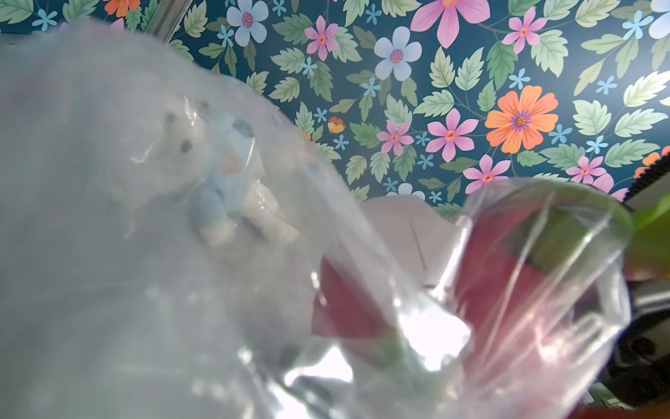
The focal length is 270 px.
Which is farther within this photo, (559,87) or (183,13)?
(559,87)

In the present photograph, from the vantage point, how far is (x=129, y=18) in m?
0.434

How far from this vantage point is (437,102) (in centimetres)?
57.6

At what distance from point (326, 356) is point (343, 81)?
21.73 inches

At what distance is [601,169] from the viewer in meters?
0.618

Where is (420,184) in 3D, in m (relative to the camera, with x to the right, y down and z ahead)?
(0.194, -0.056, 0.659)

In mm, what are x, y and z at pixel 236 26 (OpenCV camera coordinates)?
(-204, -352, 527)

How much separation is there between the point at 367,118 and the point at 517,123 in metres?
0.293

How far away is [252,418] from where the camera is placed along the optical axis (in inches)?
5.33

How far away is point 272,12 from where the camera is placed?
0.514 metres

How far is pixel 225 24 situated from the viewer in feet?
1.728

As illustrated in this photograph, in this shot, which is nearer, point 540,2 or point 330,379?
point 330,379

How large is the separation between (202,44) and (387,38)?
38.3cm

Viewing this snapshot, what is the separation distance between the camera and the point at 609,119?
0.571 metres

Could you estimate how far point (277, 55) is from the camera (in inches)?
21.63

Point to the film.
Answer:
(518, 285)

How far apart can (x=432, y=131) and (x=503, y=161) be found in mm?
162
